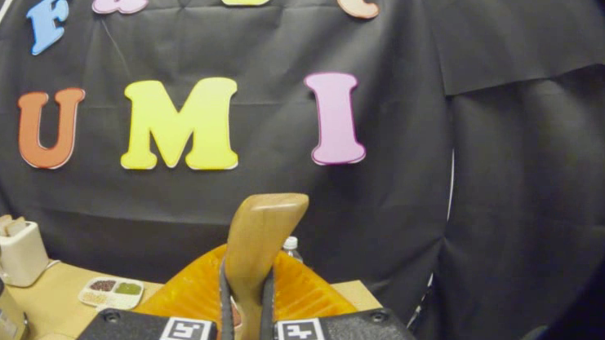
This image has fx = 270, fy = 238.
At which pixel can you see the wooden spoon, and how far away, in millimetres?
Answer: 257,247, 102 mm
what is distance of the point at 63,262 to the camera
In millimetres, please. Digits only.
Answer: 575
Quick one: depth of the point at 349,270 in millimetres? Digits only.
Answer: 850
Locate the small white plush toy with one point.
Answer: no small white plush toy visible
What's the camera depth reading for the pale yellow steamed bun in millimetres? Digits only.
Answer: can't see any pale yellow steamed bun
